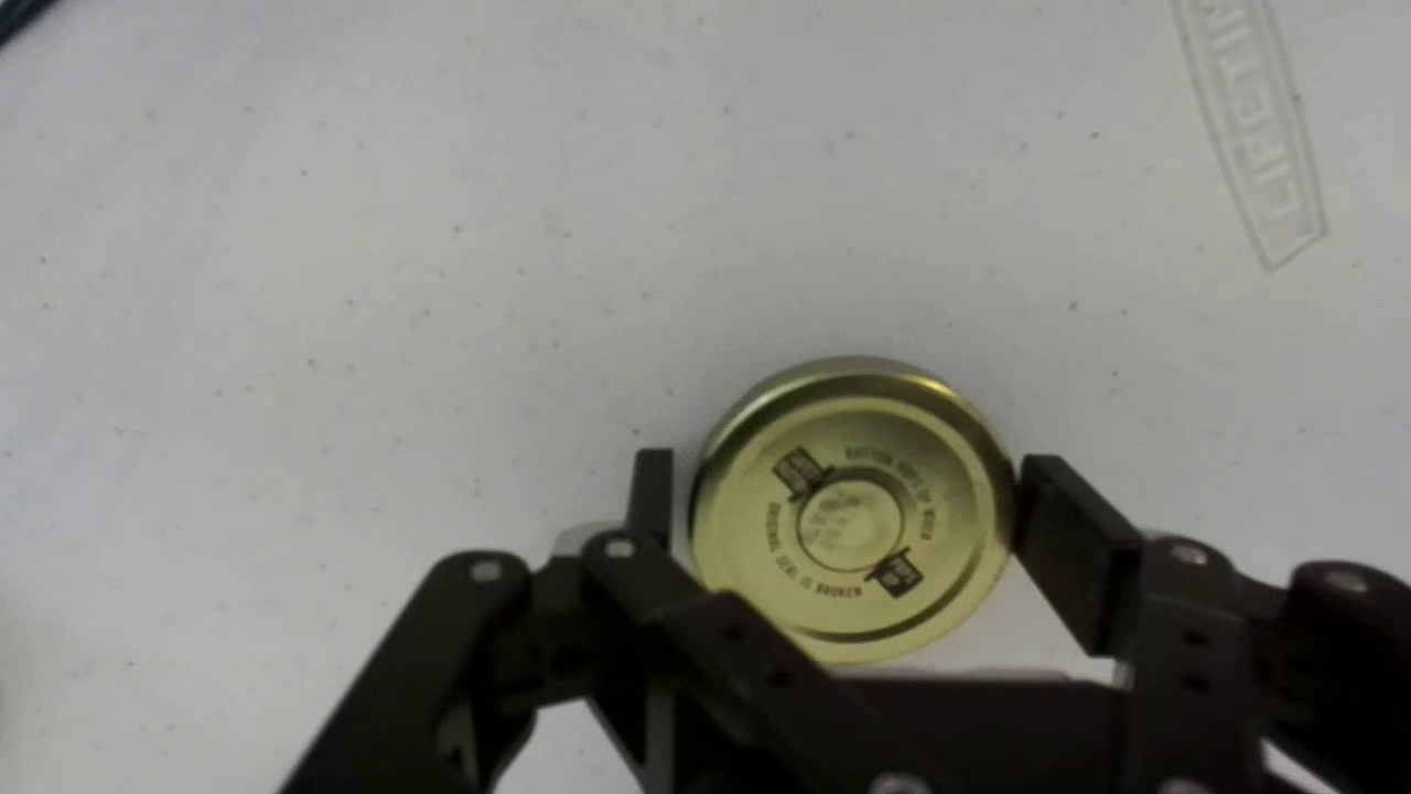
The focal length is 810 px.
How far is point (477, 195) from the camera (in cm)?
15.7
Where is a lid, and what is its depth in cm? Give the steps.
Pixel: (849, 518)
Edge pixels: (724, 417), (989, 595)
Apparent span = √((989 − 724)² + (595 − 417)²) = 319 px
True span ≈ 6.6 cm
Distance from the camera = focal length × true span / apparent span = 810 × 6.6 / 319 = 16.8 cm
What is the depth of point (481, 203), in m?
0.157
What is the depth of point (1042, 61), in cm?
16.2
